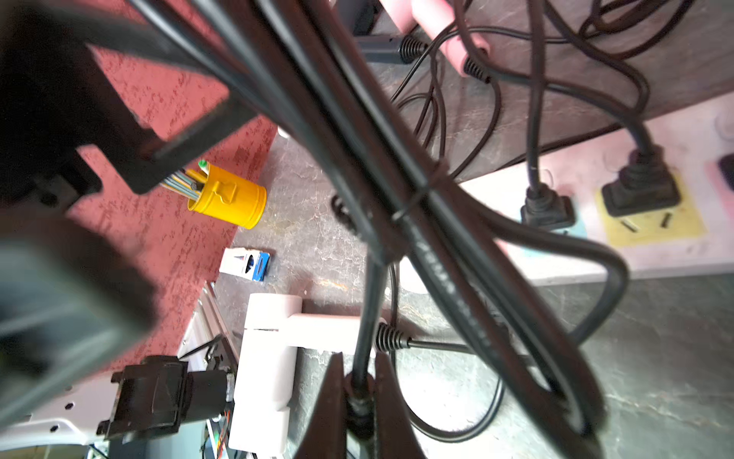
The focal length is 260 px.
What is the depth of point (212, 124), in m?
0.096
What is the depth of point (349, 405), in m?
0.078
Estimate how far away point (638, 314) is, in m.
0.147
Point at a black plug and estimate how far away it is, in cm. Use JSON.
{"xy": [643, 190], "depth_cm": 12.3}
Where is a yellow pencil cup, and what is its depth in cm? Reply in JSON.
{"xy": [233, 199], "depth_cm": 49.1}
